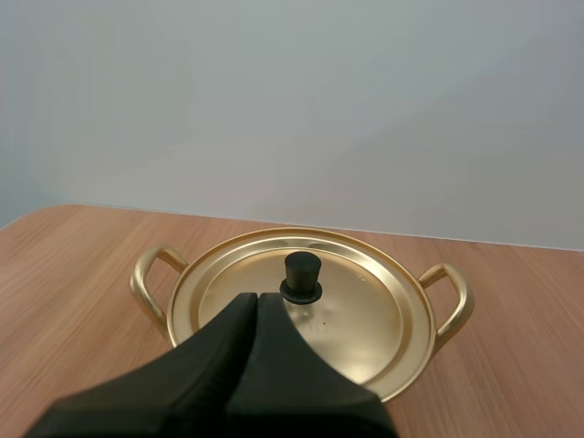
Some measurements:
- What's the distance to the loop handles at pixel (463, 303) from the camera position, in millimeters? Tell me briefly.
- It's 206 mm away.
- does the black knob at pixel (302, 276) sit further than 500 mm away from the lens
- no
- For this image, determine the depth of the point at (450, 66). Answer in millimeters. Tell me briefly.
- Roughly 337 mm.
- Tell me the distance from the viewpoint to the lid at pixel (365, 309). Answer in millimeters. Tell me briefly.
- Estimated at 227 mm.
